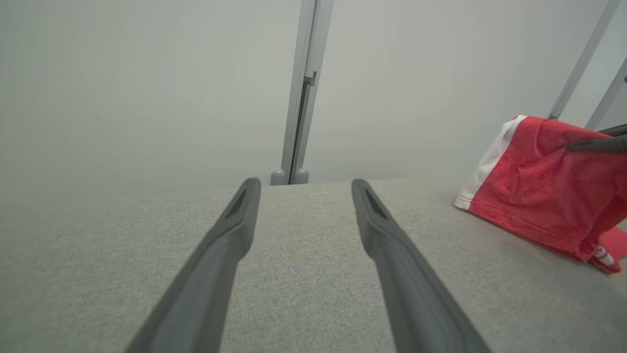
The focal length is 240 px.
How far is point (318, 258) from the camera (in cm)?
23.5
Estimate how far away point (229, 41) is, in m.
0.473
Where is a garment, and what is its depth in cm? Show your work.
Position in the image: (547, 190)
Edge pixels: (528, 239), (577, 127)
Span in pixels = sqrt((577 - 528)^2 + (239 - 127)^2) = 122 px
Actual span ≈ 15.4 cm
Distance from the camera = focal length * actual span / span in pixels = 240 * 15.4 / 122 = 30.3 cm
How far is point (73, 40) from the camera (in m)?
0.388
